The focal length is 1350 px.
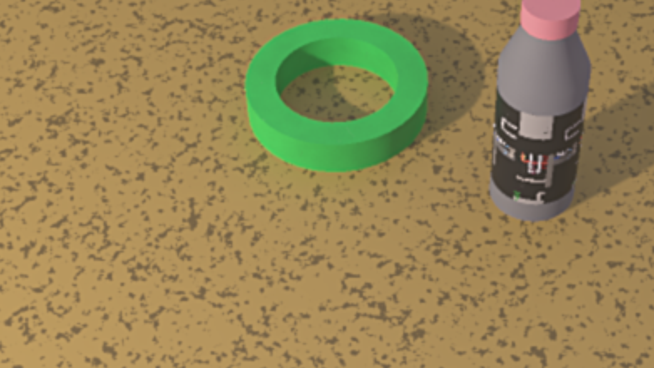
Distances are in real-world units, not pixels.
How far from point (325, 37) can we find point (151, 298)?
211 millimetres

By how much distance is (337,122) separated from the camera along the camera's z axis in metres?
0.807

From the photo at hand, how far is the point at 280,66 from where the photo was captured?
0.844m

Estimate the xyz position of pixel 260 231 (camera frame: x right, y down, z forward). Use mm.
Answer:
(-39, 28, 784)

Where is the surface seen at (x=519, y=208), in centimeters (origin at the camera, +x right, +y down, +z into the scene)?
(11.1, 1.4, 77.5)

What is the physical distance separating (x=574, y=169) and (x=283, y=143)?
0.174 m

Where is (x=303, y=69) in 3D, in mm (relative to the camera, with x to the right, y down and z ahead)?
(-15, -74, 869)

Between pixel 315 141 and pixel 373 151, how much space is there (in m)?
0.036

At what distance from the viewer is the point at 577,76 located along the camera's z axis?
706mm

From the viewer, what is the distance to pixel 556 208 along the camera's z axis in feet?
2.545

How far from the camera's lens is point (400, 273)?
29.87 inches

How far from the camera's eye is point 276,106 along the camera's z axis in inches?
32.21

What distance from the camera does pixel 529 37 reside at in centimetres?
69.7

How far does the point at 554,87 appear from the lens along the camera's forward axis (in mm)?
703

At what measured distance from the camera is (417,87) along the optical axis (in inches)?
32.45
